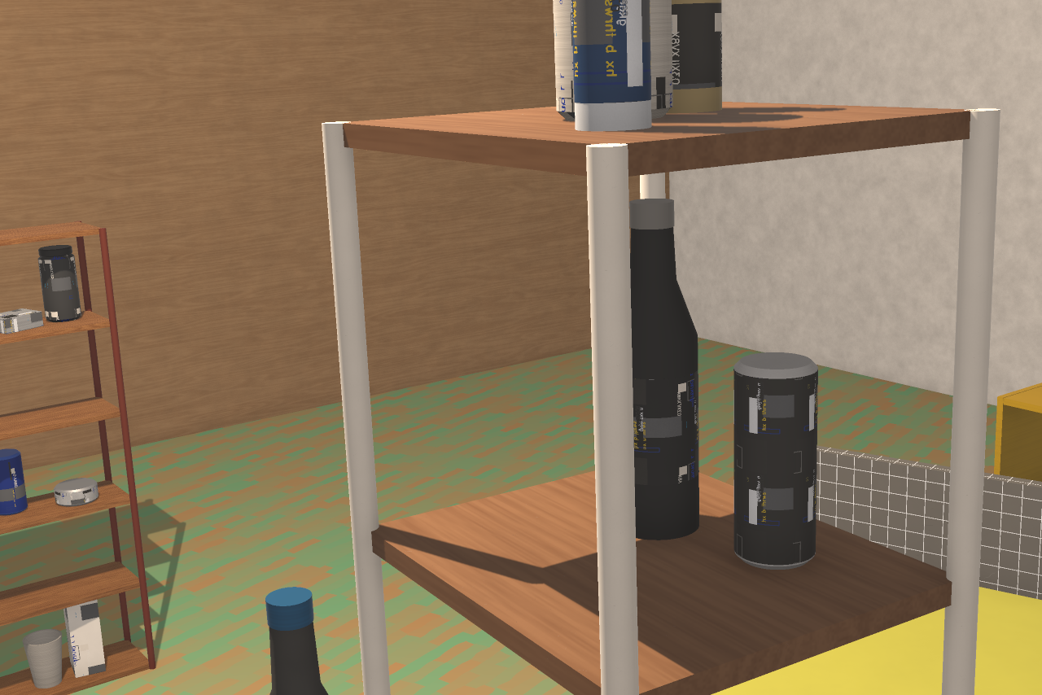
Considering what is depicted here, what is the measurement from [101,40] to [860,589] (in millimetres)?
3773

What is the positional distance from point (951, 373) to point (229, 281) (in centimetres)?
251.3

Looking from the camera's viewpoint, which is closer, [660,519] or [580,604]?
[580,604]

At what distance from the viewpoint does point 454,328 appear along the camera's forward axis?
5.045 m

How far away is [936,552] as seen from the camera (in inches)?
61.31

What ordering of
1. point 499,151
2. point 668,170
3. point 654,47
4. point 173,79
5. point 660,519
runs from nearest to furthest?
point 668,170, point 499,151, point 654,47, point 660,519, point 173,79

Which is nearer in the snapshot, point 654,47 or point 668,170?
point 668,170

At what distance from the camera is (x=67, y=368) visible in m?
4.192

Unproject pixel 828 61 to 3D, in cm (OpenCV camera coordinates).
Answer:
(111.9, -104.2, 476.6)

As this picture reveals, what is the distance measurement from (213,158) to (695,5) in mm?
3742

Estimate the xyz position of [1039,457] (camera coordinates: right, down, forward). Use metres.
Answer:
(0.737, 0.157, 1.860)

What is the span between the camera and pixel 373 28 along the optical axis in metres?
4.628

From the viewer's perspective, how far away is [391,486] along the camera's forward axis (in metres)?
3.874

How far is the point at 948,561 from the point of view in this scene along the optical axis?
0.820m

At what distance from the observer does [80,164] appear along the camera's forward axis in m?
4.110

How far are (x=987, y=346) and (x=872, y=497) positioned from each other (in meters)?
0.844

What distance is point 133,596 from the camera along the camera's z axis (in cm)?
316.3
